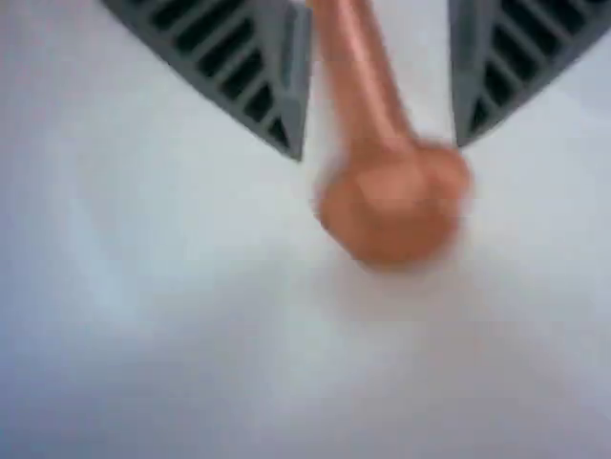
Please tell me the depth of point (609,137) as seen from the camera.
Answer:
120 mm
